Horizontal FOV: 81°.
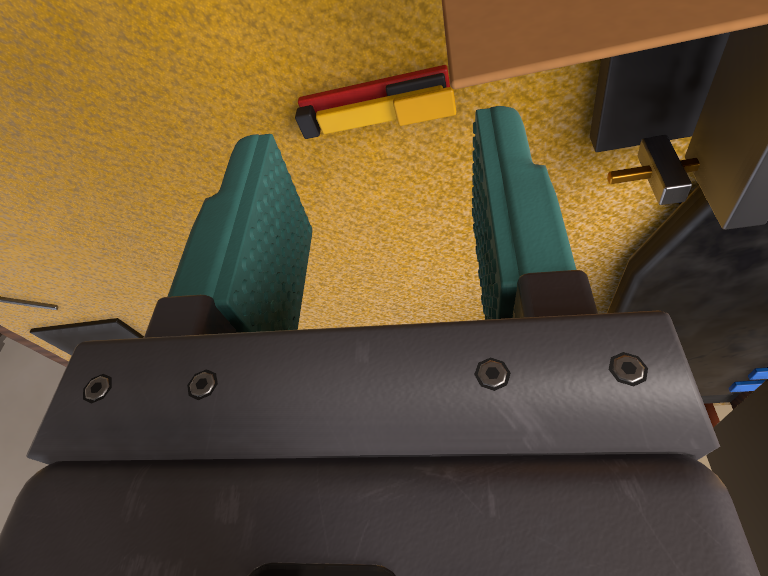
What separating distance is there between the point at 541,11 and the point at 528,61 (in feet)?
0.091

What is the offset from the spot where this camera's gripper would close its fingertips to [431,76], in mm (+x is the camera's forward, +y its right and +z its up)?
(206, 36, 125)

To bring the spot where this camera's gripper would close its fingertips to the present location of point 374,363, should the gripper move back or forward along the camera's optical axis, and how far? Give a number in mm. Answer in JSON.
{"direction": "back", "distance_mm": 61}

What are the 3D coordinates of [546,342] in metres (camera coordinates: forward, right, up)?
(0.064, 0.023, -0.008)

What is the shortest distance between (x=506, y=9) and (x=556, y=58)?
0.036 metres

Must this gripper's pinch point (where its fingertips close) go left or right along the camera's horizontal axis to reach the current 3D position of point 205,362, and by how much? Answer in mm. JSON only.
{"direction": "left", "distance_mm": 28}

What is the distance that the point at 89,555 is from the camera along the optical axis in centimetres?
5.7

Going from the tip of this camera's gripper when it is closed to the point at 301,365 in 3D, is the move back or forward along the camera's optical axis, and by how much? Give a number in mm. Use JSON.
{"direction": "back", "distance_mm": 59}

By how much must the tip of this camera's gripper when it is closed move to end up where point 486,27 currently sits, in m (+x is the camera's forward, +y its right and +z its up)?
(0.022, 0.034, 0.055)

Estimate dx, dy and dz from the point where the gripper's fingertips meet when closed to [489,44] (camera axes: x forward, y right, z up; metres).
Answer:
(0.016, 0.034, 0.046)

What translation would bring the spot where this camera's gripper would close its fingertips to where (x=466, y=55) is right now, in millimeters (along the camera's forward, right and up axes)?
(16, 27, 43)

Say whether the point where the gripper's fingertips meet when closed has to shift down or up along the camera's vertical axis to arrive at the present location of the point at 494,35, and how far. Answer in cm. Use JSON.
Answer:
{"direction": "up", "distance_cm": 5.0}

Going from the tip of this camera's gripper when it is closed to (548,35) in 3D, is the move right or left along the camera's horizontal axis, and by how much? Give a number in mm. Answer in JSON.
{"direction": "right", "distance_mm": 51}

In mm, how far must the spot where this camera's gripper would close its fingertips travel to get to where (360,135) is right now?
286

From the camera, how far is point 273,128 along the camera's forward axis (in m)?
0.390

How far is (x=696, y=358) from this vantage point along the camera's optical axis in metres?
0.657

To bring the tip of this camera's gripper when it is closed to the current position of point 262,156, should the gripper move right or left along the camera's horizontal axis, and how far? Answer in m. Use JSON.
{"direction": "left", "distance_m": 0.029}

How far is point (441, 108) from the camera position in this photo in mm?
338

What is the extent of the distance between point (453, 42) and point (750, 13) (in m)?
0.081

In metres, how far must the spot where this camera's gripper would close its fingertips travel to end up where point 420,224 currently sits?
0.363
